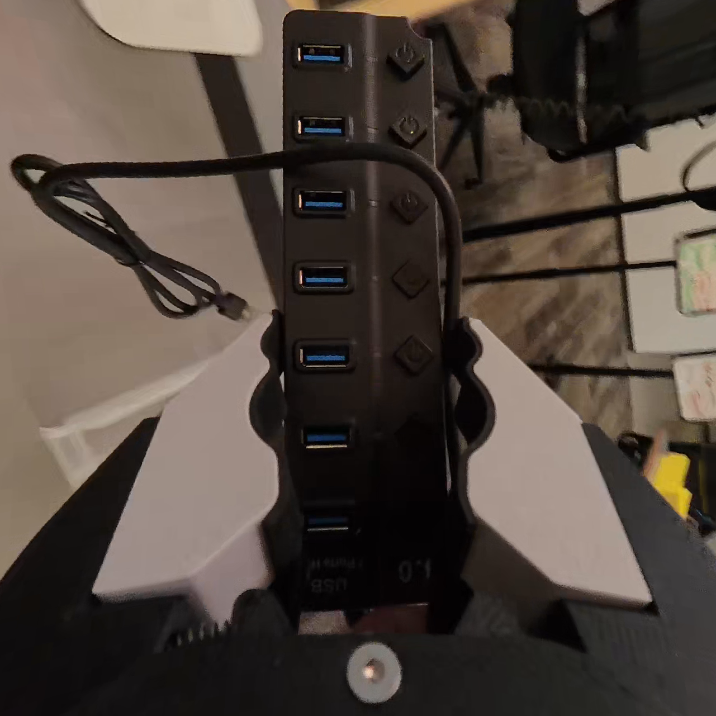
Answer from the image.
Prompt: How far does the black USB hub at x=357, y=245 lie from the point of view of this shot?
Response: roughly 13 cm

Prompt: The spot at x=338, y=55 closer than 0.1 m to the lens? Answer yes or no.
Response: no

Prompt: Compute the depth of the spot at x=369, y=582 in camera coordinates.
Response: roughly 12 cm

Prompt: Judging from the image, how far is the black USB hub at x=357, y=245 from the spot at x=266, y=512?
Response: roughly 8 cm

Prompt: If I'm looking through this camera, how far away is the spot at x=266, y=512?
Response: roughly 7 cm

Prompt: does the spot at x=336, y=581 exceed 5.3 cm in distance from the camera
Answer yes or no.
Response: yes

